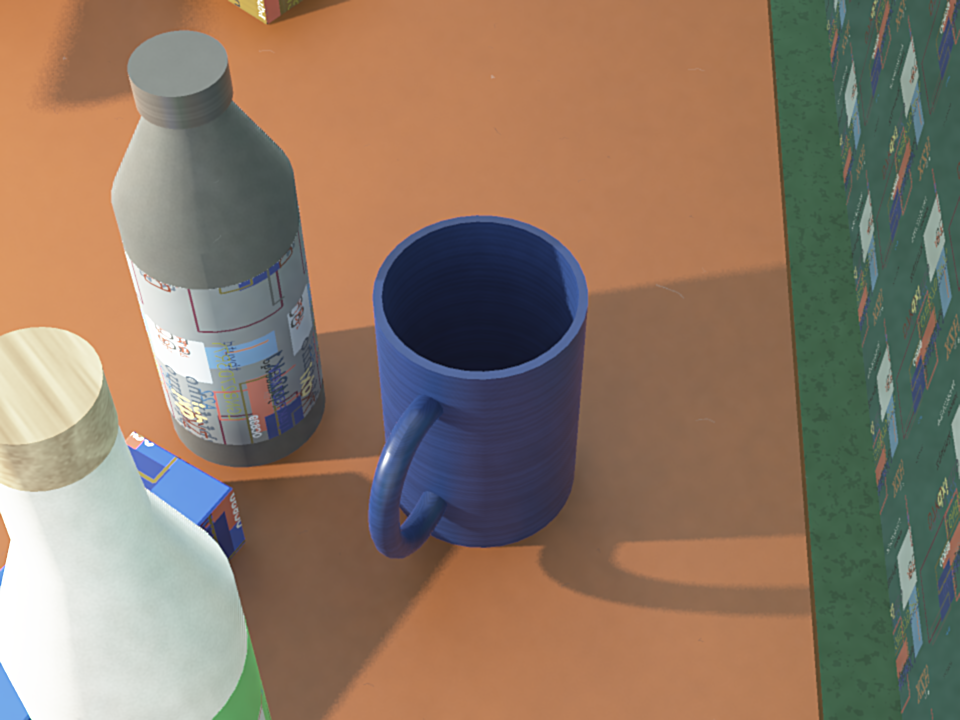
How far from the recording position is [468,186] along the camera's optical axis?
0.666 metres

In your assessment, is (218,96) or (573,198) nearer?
(218,96)

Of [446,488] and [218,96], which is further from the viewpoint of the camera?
[446,488]

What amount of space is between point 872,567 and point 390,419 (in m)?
1.020

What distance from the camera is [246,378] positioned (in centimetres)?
53.4

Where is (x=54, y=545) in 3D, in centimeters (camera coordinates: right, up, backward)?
(-9.2, -4.0, -33.0)

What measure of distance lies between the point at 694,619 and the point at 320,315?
19.8 cm

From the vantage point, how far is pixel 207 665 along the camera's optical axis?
1.220 feet

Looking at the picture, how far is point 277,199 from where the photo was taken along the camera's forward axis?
1.605 ft

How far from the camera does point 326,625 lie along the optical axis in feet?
1.751

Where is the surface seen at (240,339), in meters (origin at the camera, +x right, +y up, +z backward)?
(-0.081, 0.007, -0.517)

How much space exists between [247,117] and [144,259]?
0.186 ft

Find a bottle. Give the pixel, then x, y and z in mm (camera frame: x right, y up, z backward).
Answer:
(217, 259), at (-83, 32, -484)

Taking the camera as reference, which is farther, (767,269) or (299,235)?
(767,269)

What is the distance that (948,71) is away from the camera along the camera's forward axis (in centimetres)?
130.5

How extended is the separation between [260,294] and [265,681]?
0.435 ft

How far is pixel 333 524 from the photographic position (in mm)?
559

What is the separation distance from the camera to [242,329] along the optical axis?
0.513 metres
